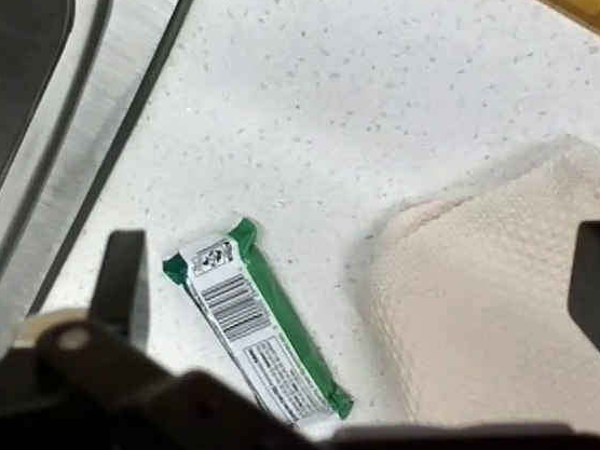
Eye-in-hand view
Prompt: What's the distance from my viewpoint to the surface at [496, 15], in metres? Tell me briefly.
Response: 0.355m or so.

Prompt: What's the distance from my viewpoint to the surface at [82, 365], in metres? Tell me briefly.
Response: 0.108m or so.

Prompt: What's the distance from my viewpoint to the surface at [271, 228], in metres? Tell me briefly.
Response: 0.408m or so.

Prompt: What's the distance from my viewpoint to the surface at [444, 152], in metres? Tell me briefly.
Response: 0.383m or so.

